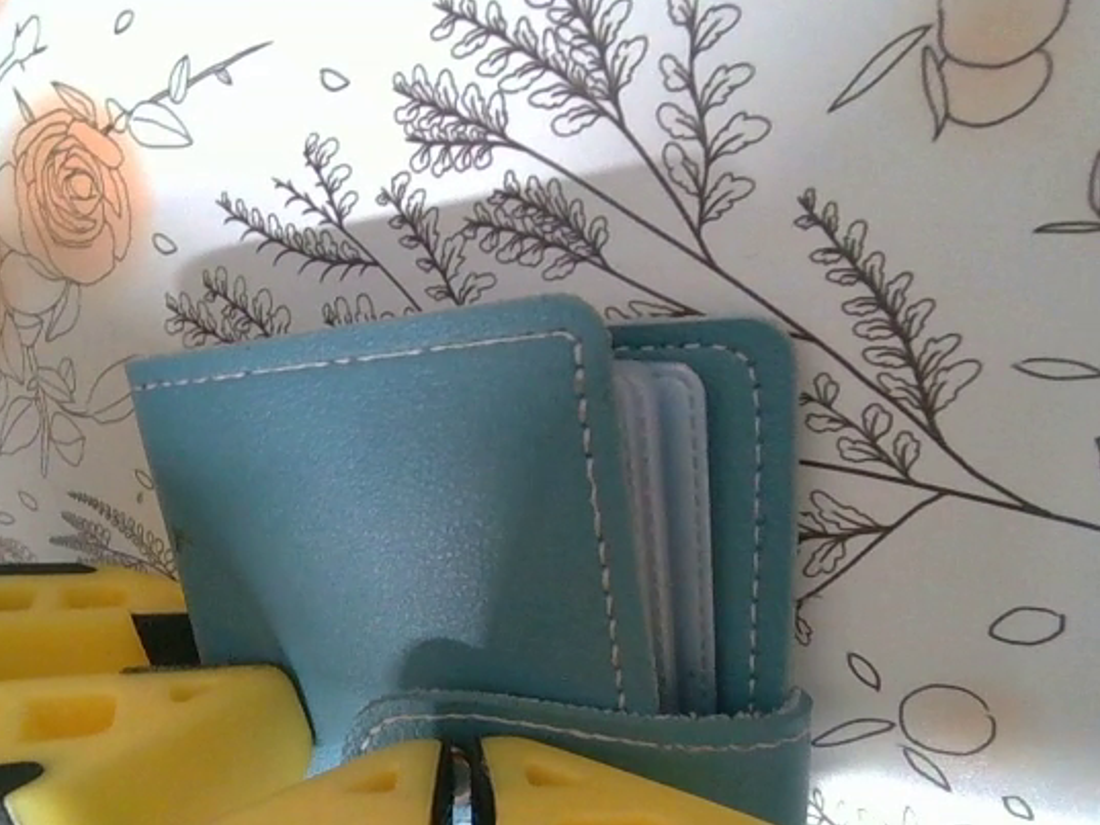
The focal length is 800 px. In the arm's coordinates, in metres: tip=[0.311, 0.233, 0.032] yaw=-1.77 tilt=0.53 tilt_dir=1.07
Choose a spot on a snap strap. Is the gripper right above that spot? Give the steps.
Snap strap: at (611, 725)
Spot straight below the gripper: (534, 685)
Gap right in the picture ≈ 0.016 m
Gap up in the picture ≈ 0.009 m (measured in the arm's xy plane; from this camera angle, the point appears below the landing spot)
Picture right, in the arm's axes = (cos(yaw), sin(yaw)) = (cos(-1.77), sin(-1.77)) = (-0.198, -0.980)
Picture up, in the arm's axes = (-sin(yaw), cos(yaw)) = (0.980, -0.198)
Move = gap right × picture right + gap up × picture up = 0.016 × (-0.198, -0.980) + 0.009 × (0.980, -0.198) = (0.006, -0.017) m
Goal = tip + move = (0.311, 0.233) + (0.006, -0.017) = (0.317, 0.216) m
Distance to move = √(0.006² + (-0.017)²) = 0.018 m
Lined up (within 0.02 m)? 0.018 < 0.02, so yes
